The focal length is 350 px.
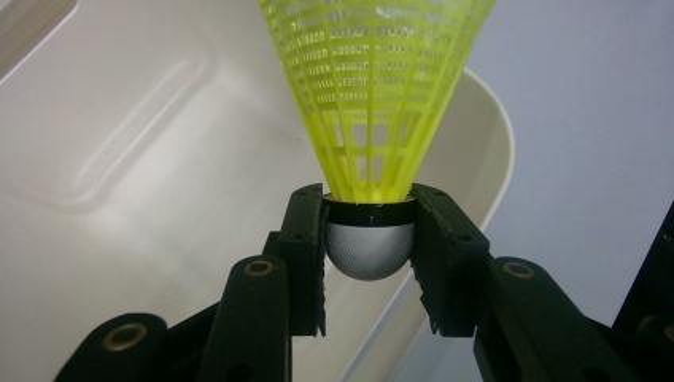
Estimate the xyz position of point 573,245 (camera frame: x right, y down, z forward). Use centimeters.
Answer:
(18.2, 4.2, 26.4)

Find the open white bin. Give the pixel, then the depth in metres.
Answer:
[120, 159], 0.274 metres

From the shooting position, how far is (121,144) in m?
0.28

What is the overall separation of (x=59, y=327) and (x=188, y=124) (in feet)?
0.57

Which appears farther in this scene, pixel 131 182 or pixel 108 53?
pixel 131 182

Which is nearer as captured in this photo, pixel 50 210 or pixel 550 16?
pixel 50 210

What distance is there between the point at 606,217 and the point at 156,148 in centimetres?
36.2

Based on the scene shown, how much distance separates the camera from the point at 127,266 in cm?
25.8

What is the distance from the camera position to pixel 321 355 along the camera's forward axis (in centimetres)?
25.1

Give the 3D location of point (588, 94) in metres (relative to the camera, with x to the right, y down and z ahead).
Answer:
(0.214, -0.082, 0.292)

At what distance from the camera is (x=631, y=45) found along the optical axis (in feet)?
0.99

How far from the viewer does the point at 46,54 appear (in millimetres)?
210

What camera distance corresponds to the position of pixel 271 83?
26.6 centimetres

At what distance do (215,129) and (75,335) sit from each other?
18.1cm

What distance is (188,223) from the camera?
0.27 meters

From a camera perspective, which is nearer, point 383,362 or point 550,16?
point 383,362

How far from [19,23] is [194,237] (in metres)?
0.16

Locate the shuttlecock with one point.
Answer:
(374, 120)

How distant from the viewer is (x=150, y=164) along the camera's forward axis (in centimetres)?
27.5
